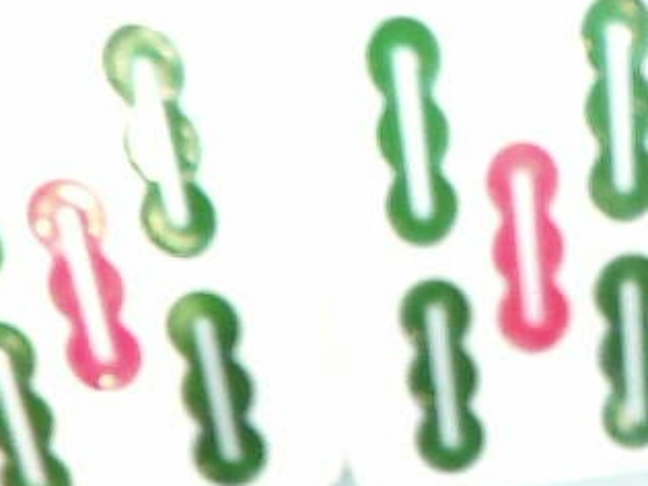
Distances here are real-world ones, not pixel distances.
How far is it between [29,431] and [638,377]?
0.050 meters

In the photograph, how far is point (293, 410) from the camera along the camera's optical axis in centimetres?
7.8

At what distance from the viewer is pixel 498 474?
7.9cm

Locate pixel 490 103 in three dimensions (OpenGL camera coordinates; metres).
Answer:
(0.012, 0.010, -0.069)

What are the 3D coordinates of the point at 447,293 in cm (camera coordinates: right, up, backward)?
(1.0, -0.4, -7.4)

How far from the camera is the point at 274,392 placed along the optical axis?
0.253 ft

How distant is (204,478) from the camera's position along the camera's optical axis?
0.262 feet

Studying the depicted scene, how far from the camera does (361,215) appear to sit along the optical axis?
7.2 centimetres

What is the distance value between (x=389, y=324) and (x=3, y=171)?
0.031 m

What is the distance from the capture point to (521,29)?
6.7 cm

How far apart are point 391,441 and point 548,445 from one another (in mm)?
13

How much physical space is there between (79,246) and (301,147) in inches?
0.73

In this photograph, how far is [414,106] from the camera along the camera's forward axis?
0.069 m

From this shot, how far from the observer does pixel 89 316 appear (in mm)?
75

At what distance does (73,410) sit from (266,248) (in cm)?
2.1

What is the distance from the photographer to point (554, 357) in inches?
2.97

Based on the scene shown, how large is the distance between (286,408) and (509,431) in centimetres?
1.9

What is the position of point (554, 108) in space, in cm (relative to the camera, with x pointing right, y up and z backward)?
(1.7, 1.0, -6.9)
